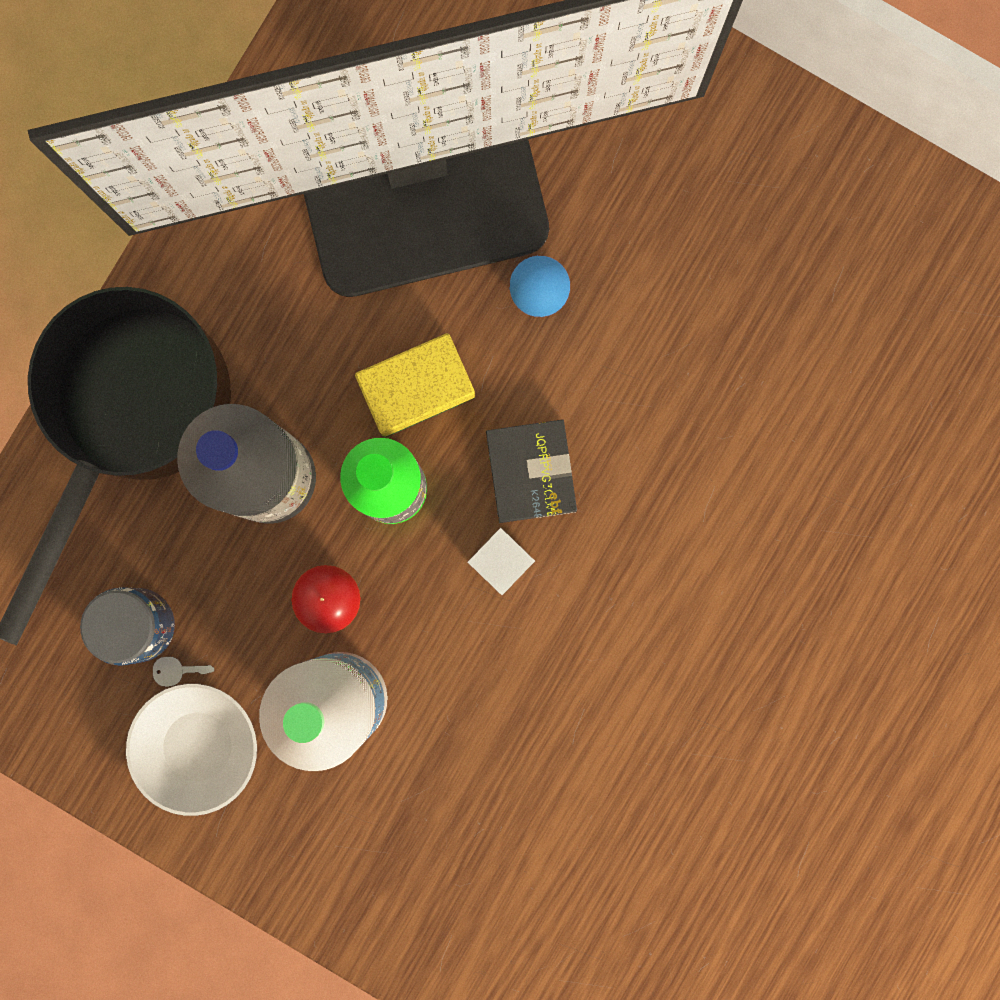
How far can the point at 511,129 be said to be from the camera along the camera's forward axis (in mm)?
1504

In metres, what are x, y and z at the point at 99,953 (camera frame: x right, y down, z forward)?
(-0.583, 0.660, 2.531)

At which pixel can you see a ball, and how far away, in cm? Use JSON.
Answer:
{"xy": [539, 286], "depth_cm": 159.8}

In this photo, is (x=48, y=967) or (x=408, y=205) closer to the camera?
(x=408, y=205)

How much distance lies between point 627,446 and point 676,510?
3.00 inches

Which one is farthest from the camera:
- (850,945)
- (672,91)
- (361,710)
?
(850,945)

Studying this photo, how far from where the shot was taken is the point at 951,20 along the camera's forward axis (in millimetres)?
2604

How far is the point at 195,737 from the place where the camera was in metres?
1.628

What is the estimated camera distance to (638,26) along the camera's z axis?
1.302m

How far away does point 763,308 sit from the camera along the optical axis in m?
1.653

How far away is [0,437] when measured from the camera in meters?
2.572

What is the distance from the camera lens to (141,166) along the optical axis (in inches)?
53.06

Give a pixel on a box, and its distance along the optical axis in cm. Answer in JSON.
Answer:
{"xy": [531, 471], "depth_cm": 161.8}

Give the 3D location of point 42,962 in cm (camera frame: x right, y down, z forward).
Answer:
(-66.6, 67.3, 253.0)

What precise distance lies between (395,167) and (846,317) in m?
0.454

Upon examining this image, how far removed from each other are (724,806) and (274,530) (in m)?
0.496

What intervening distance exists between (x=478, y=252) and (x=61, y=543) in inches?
18.52

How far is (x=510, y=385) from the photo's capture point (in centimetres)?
164.9

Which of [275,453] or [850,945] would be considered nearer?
[275,453]
